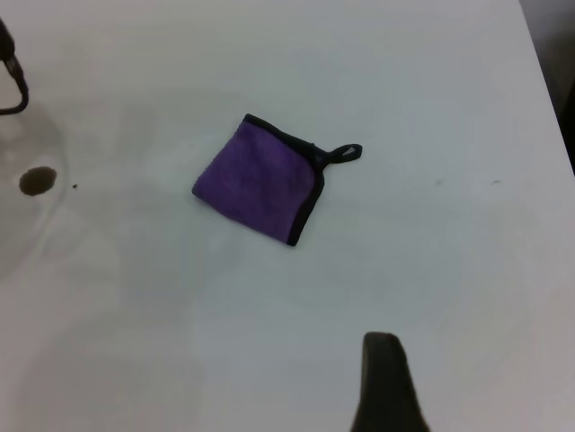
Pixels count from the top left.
**Compute the depth of the rag at pixel <256, 185> in camera coordinates. Report lengths in mm.**
548 mm, roughly.

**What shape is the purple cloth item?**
It is roughly four-sided, with a small loop at one corner.

**How far away from the viewer does the spot at pixel <38, 181> sit (mm)?**
It's roughly 555 mm from the lens.

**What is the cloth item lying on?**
A smooth, pale white surface

**Which is farther away in this picture, the spot at pixel <252, 310> or the spot at pixel <217, 105>?**
The spot at pixel <217, 105> is further away.

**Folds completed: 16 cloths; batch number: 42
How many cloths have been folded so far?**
16 cloths

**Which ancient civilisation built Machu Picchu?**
Machu Picchu was built by the Inca civilisation.

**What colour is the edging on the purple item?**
The edging is black.

